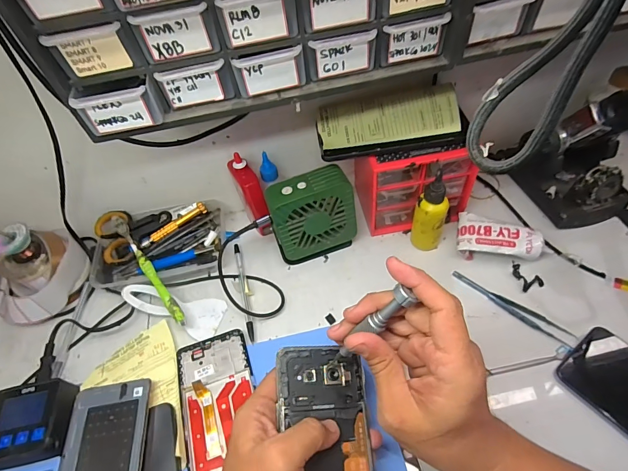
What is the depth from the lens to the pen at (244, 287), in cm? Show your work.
Edges: (237, 244), (253, 342)
Real size across the line of sight ≈ 12.4 cm
Size in the image = √((253 - 237)² + (342 - 244)²) = 99 px
Focal length ≈ 360 px
Distance = focal length · real size / size in the image = 360 · 12.4 / 99 = 45.1 cm
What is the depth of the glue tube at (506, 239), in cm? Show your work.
Edges: (456, 231), (544, 241)
Real size across the line of sight ≈ 10.7 cm
Size in the image = √((544 - 456)² + (241 - 231)²) = 89 px
Distance = focal length · real size / size in the image = 360 · 10.7 / 89 = 43.3 cm
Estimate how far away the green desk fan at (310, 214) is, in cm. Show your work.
Edges: (271, 228), (354, 198)
Real size across the line of sight ≈ 10.7 cm
Size in the image = √((354 - 271)² + (228 - 198)²) = 88 px
Distance = focal length · real size / size in the image = 360 · 10.7 / 88 = 43.8 cm
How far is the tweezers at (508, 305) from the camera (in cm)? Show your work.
Edges: (455, 270), (574, 346)
Real size across the line of sight ≈ 15.7 cm
Size in the image = √((574 - 455)² + (346 - 270)²) = 141 px
Distance = focal length · real size / size in the image = 360 · 15.7 / 141 = 40.1 cm
